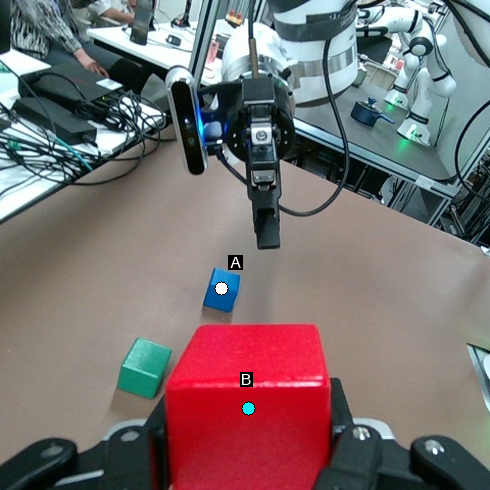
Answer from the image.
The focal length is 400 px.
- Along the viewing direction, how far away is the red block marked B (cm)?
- Approximately 11.2cm
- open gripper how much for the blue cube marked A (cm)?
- Approximately 5.0cm
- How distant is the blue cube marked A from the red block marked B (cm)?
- Approximately 56.1cm
